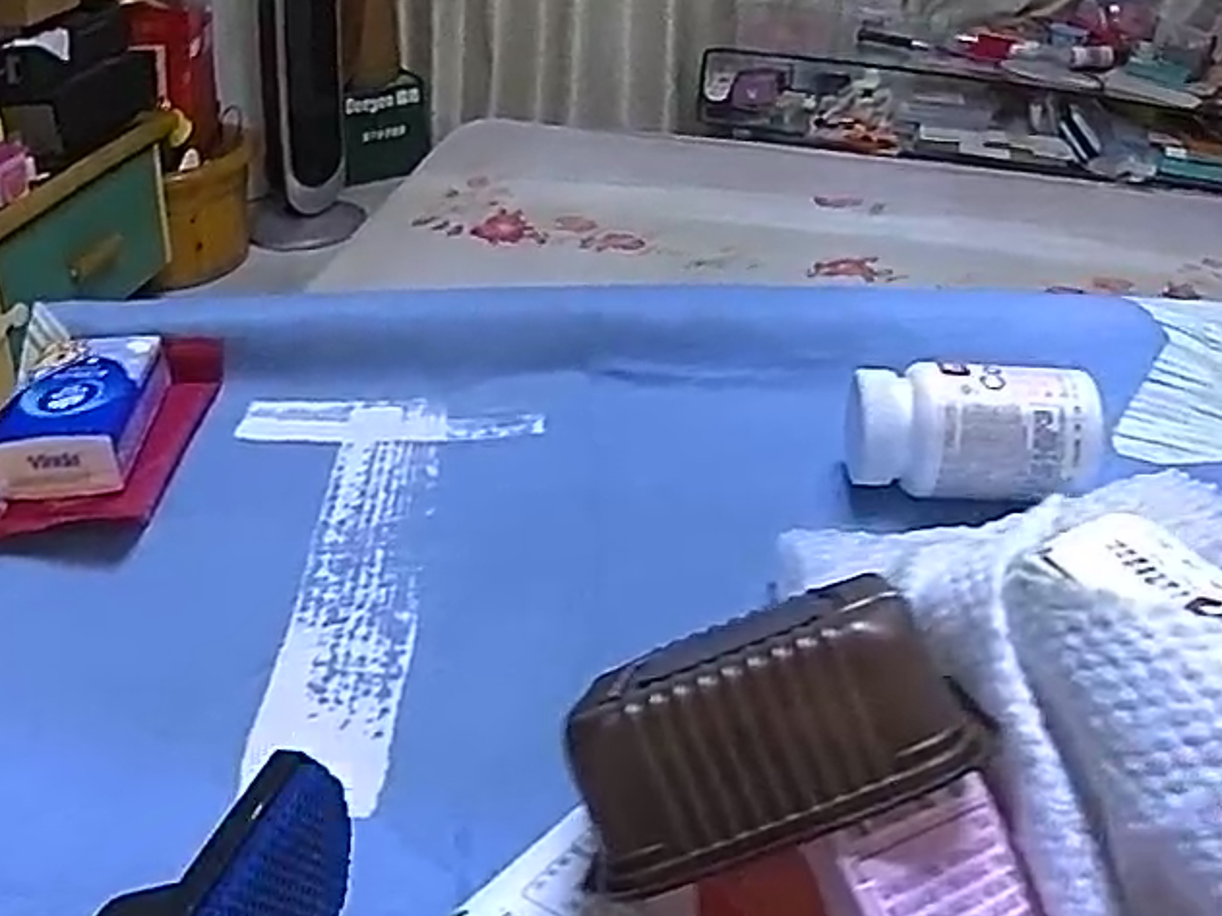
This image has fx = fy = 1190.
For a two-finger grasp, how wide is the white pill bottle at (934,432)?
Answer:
About 4.5 centimeters across.
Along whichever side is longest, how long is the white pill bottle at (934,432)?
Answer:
8.8 centimeters.
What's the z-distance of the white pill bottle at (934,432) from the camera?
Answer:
Roughly 39.0 centimeters from the viewpoint.
